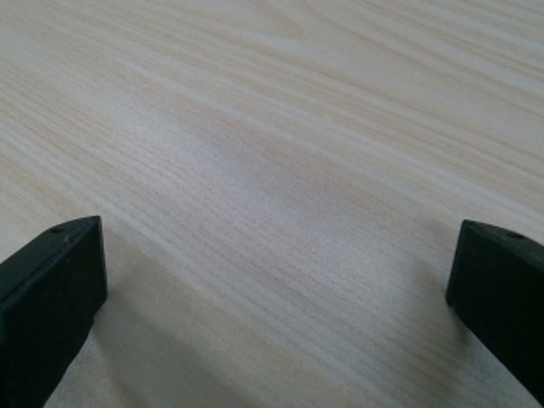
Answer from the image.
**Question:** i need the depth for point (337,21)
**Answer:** 15 centimetres

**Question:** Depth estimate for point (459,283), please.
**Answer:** 10 centimetres

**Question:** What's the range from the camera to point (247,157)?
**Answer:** 12 centimetres

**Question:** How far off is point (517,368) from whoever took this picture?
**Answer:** 7 centimetres

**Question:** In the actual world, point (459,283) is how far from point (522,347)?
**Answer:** 3 centimetres

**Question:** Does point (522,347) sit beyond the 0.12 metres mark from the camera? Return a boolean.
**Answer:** false

